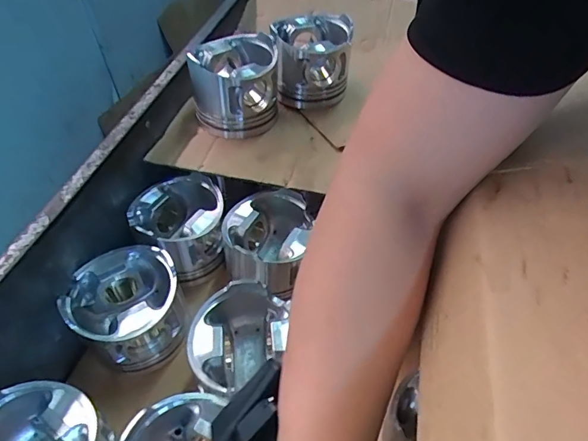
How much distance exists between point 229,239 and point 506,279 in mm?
336

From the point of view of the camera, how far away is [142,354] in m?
0.455

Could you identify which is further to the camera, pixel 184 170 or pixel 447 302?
pixel 184 170

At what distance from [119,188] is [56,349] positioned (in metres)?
0.186

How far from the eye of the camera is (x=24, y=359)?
42.8cm

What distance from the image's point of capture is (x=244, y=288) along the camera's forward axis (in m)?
0.449

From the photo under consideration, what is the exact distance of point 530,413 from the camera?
6.78 inches

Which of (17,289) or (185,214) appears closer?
(17,289)

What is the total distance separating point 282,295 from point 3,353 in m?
0.285

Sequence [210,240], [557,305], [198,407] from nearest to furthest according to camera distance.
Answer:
[557,305], [198,407], [210,240]

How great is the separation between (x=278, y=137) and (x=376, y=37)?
1.077 ft

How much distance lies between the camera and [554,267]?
0.209 meters

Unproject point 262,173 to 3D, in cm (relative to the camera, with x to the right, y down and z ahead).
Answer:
(-3.9, -5.7, 53.8)

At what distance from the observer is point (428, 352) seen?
0.249m

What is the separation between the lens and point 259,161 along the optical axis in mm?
558

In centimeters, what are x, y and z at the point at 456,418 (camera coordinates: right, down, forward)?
(7.4, 9.0, 20.1)

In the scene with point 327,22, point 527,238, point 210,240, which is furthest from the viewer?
point 327,22

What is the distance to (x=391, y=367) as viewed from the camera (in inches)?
10.19

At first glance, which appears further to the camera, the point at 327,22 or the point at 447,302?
the point at 327,22

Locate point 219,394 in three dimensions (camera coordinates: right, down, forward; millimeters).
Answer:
(-66, 152, 385)

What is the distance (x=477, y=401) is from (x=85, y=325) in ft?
1.377

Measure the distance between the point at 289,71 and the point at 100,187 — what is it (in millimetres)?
315

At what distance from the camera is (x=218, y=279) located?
22.62 inches
